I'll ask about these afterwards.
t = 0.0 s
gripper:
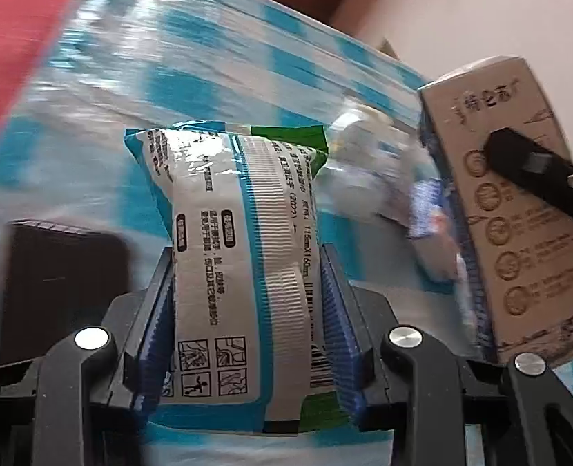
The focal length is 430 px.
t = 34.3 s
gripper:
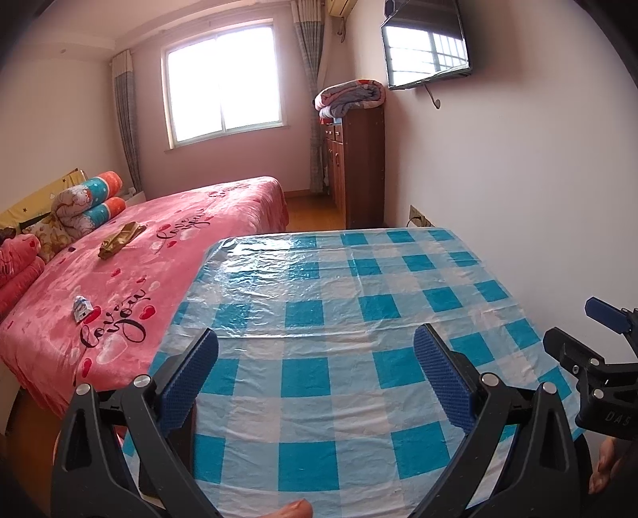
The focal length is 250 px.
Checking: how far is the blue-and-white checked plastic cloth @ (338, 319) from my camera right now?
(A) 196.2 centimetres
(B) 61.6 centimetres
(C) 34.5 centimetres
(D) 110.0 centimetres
C
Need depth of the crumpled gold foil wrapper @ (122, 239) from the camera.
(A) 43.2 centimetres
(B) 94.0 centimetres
B
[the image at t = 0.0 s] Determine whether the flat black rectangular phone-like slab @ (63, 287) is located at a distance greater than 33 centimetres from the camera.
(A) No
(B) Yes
A
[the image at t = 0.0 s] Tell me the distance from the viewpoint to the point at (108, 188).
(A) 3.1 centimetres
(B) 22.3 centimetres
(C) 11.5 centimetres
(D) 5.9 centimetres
B
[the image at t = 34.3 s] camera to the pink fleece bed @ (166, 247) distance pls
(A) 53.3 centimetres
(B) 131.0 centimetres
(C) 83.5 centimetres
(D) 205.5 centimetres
C
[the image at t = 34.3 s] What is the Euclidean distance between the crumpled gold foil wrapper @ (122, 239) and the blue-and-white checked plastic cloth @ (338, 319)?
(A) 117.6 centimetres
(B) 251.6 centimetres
A
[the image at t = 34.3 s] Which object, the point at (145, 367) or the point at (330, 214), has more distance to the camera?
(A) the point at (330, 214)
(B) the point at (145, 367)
A
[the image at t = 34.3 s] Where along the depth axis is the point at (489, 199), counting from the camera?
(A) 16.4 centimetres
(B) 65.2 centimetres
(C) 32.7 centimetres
B
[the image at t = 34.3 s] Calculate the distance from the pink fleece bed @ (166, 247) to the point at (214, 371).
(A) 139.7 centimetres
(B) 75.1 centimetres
B
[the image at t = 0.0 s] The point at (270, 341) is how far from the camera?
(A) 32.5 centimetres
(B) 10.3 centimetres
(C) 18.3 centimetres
B
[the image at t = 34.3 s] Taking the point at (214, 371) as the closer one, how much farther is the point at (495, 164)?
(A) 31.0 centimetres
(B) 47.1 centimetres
A
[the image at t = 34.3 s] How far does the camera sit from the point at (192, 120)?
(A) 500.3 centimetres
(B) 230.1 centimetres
B
